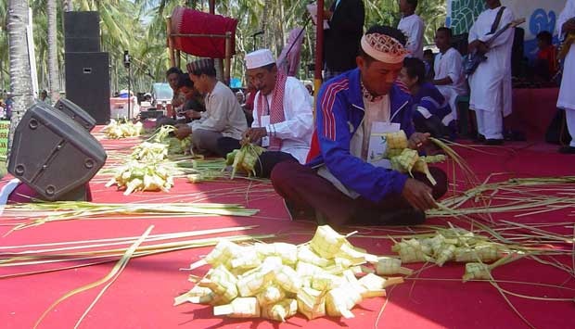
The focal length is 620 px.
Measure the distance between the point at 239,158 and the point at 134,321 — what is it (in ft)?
8.80

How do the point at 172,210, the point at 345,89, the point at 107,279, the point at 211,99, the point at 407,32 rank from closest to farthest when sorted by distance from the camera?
the point at 107,279
the point at 345,89
the point at 172,210
the point at 211,99
the point at 407,32

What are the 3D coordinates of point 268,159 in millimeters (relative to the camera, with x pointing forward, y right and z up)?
(4469, -136, 33)

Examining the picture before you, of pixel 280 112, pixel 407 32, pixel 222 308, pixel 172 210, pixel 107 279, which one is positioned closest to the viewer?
pixel 222 308

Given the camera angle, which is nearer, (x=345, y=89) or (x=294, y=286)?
(x=294, y=286)

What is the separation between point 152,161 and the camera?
5129mm

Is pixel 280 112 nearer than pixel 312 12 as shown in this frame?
Yes

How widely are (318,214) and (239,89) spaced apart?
1453cm

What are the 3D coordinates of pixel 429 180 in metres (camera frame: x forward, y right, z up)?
(2.81, 0.64, -0.07)

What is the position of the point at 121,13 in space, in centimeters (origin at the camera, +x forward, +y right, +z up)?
(3606, -957, 874)

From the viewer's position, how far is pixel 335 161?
2660 millimetres

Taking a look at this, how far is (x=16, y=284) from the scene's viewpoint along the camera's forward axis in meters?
2.26

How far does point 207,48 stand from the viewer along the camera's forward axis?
8578 mm

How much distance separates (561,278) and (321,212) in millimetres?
1046

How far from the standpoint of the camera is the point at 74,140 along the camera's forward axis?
3.49 metres

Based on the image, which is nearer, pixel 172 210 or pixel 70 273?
pixel 70 273

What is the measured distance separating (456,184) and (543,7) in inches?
187

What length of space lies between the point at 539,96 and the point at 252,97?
3.28m

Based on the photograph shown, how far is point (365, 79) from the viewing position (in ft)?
9.20

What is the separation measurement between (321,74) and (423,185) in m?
3.20

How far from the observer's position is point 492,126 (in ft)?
20.9

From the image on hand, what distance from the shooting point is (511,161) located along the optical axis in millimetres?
5258

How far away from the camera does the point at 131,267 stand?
2.44 meters
